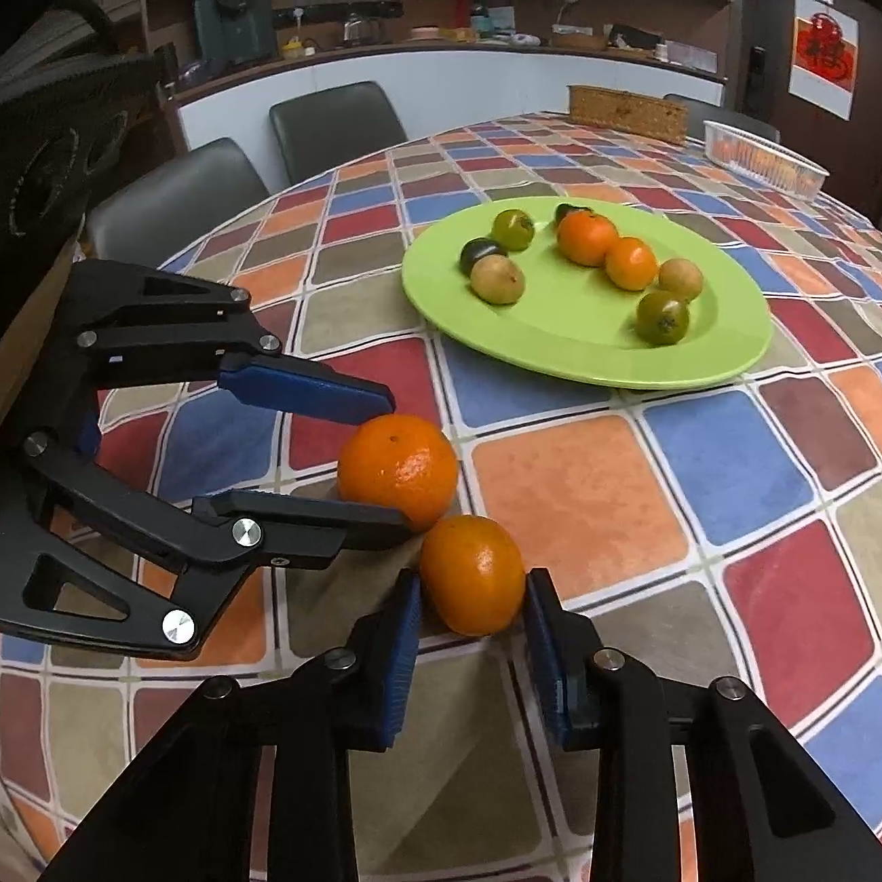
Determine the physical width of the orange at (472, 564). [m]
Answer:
0.028 metres.
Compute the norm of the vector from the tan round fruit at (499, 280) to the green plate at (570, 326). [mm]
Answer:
42 millimetres.
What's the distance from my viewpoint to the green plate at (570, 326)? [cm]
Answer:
19.9 centimetres.
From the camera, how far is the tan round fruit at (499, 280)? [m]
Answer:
0.194 metres.
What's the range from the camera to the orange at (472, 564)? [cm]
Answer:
10.8 centimetres.
